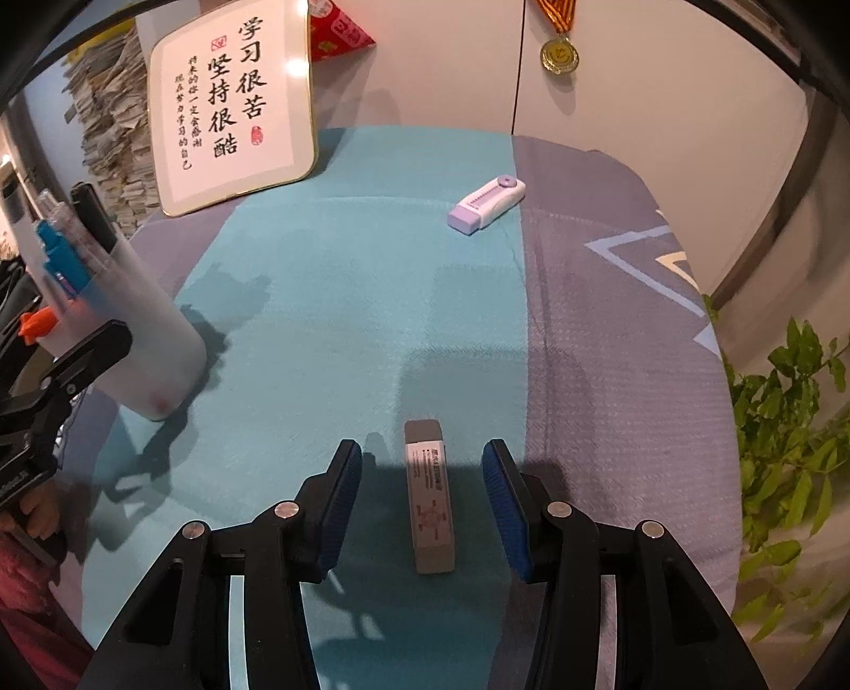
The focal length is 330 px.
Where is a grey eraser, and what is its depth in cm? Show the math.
Pixel: (429, 494)
Edges: (408, 498), (449, 494)
Apparent span = sqrt((449 - 408)^2 + (498 - 494)^2) = 41 px
Physical span ≈ 1.6 cm
Depth = focal length * physical span / apparent span = 330 * 1.6 / 41 = 12.9 cm
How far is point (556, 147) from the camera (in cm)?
29.9
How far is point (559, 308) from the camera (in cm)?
17.9
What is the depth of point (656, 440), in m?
0.137
